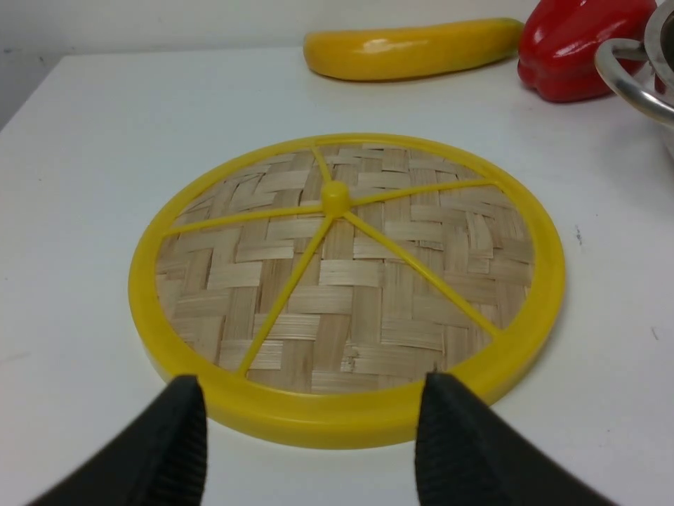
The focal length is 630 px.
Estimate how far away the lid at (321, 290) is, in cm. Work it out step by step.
Actual size ≈ 20.2 cm
Opposite edges: (130, 290), (562, 290)
Apparent size = 562 − 130 = 432 px
Depth = focal length × actual size ÷ apparent size = 630 × 20.2 ÷ 432 = 29.5 cm
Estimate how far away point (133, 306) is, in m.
0.299
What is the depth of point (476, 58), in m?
0.470
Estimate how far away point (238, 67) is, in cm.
50.8
